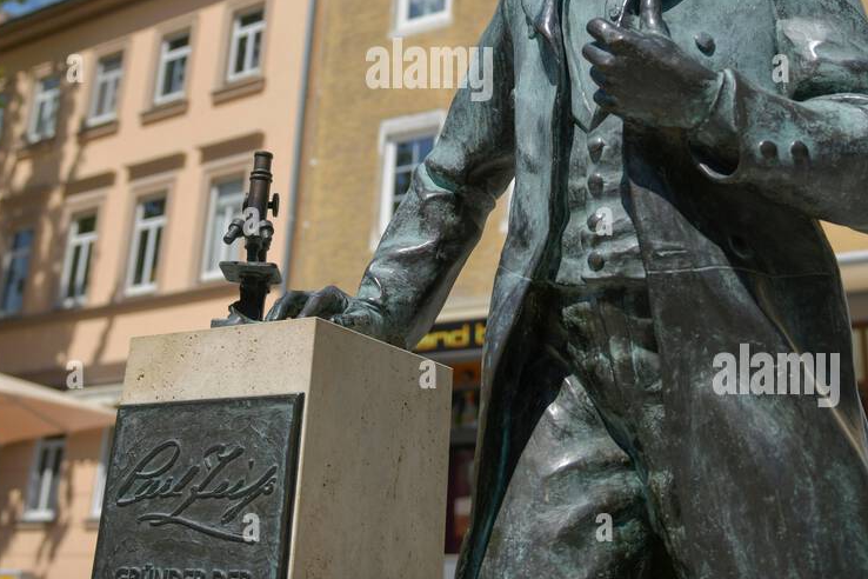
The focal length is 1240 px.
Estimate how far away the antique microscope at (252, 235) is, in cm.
253.3
